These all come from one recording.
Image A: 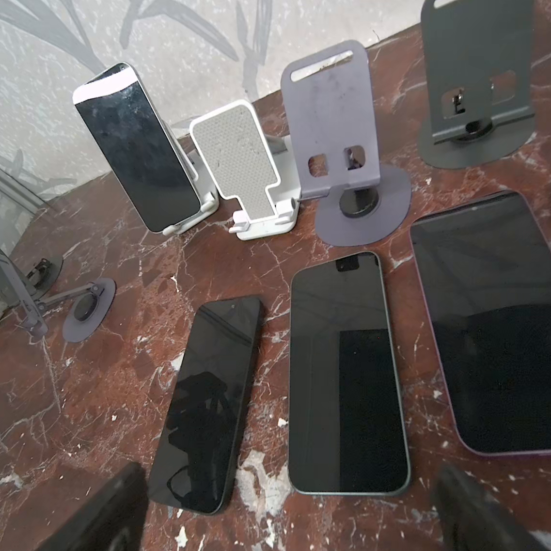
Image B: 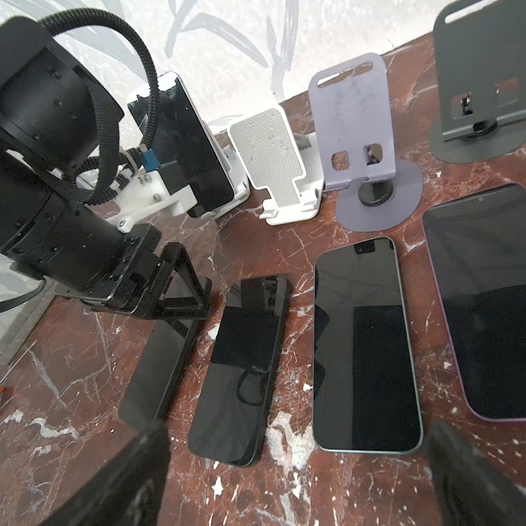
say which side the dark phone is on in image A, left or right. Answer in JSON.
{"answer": "left"}
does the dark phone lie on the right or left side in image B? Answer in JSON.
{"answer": "right"}
